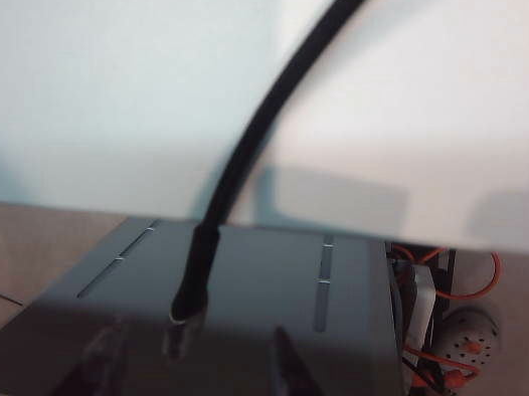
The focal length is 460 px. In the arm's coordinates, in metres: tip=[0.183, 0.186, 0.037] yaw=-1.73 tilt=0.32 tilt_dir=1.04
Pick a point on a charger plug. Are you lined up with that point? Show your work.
Charger plug: pixel (179, 324)
Where the gripper would land: (210, 304)
Gap right in the picture ≈ -0.007 m
Gap up in the picture ≈ -0.006 m
Picture right, in the arm's axes = (cos(yaw), sin(yaw)) = (cos(-1.73), sin(-1.73)) = (-0.159, -0.987)
Picture up, in the arm's axes = (-sin(yaw), cos(yaw)) = (0.987, -0.159)
Move = gap right · picture right + gap up · picture up = -0.007 · (-0.159, -0.987) + (-0.006) · (0.987, -0.159) = (-0.005, 0.008) m
New position = tip + move = (0.183, 0.186) + (-0.005, 0.008) = (0.178, 0.194) m
Distance to move = √((-0.005)² + 0.008²) = 0.009 m
Lined up (within 0.02 m)? 0.009 < 0.02, so yes
